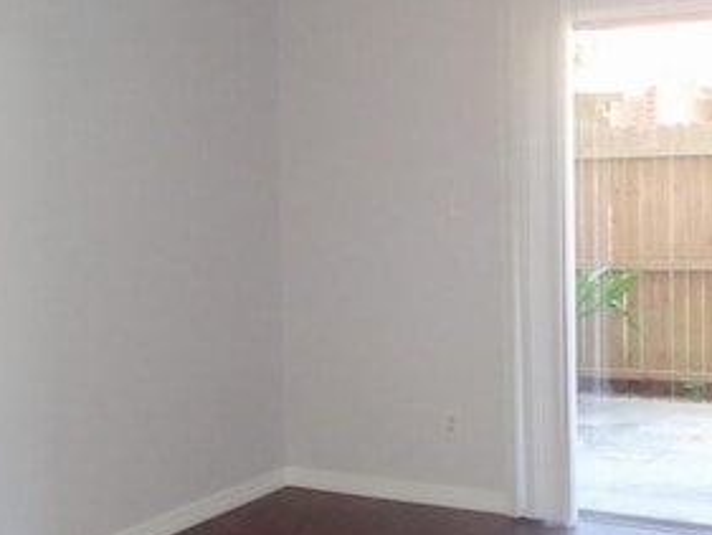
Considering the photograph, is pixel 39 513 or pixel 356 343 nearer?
pixel 39 513

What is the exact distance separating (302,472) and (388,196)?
1296 mm

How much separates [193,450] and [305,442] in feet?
2.17

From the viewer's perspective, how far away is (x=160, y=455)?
451cm

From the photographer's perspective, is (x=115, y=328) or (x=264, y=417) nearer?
(x=115, y=328)

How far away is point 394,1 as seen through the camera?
4.82 metres

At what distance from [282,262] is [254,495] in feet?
3.32

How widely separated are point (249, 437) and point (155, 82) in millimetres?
1564

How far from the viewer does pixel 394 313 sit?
493cm

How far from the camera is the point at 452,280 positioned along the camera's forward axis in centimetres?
478

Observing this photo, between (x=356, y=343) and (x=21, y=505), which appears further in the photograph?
(x=356, y=343)

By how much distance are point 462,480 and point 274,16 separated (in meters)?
2.14

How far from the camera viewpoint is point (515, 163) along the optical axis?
14.9 feet

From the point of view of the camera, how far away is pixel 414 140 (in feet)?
15.8

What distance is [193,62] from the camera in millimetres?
4615

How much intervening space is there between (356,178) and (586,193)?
3.23 ft

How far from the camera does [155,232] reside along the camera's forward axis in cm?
445

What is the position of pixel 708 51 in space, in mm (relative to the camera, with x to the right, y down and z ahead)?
(1331, -814, 4348)

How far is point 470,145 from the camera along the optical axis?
4.68 m

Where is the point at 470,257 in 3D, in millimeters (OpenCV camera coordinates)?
(465, -42, 4730)

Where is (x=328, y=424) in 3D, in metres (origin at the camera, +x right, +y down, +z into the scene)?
(-0.12, 0.69, 5.13)
